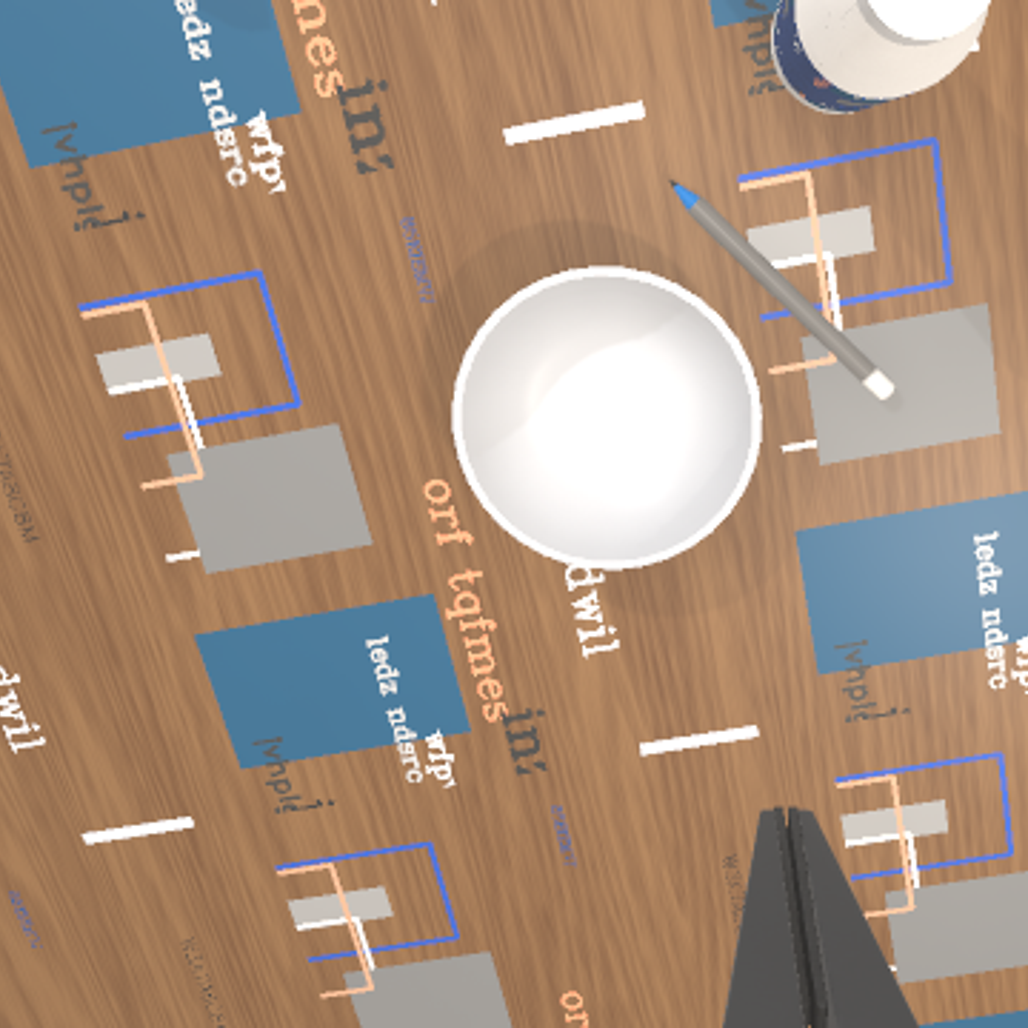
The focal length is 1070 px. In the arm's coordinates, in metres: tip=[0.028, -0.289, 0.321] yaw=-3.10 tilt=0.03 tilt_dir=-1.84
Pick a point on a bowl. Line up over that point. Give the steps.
Bowl: pixel (606, 418)
Going straight down, the gripper lands at: (725, 436)
Error right in the picture: about -0.043 m
Error up in the picture: about 0.005 m
Picture right, in the arm's axes = (cos(yaw), sin(yaw)) = (cos(-3.10), sin(-3.10)) = (-0.999, -0.042)
Picture up, in the arm's axes = (-sin(yaw), cos(yaw)) = (0.042, -0.999)
Move = error right * picture right + error up * picture up = -0.043 * (-0.999, -0.042) + 0.005 * (0.042, -0.999) = (0.043, -0.003) m
Goal = tip + move = (0.028, -0.289) + (0.043, -0.003) = (0.071, -0.292) m
Distance to move = sqrt(0.043^2 + (-0.003)^2) = 0.043 m
Lined up before the move (within 0.02 m)? 0.043 >= 0.02, so no
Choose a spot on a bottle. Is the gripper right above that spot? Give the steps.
Bottle: pixel (869, 47)
Going straight down, the gripper lands at: (725, 436)
Error right in the picture: about 0.029 m
Error up in the picture: about 0.120 m
Picture right, in the arm's axes = (cos(yaw), sin(yaw)) = (cos(-3.10), sin(-3.10)) = (-0.999, -0.042)
Picture up, in the arm's axes = (-sin(yaw), cos(yaw)) = (0.042, -0.999)
Move = error right * picture right + error up * picture up = 0.029 * (-0.999, -0.042) + 0.120 * (0.042, -0.999) = (-0.024, -0.121) m
Goal = tip + move = (0.028, -0.289) + (-0.024, -0.121) = (0.004, -0.410) m
Distance to move = sqrt((-0.024)^2 + (-0.121)^2) = 0.123 m
Lined up (within 0.02 m)? 0.123 >= 0.02, so no
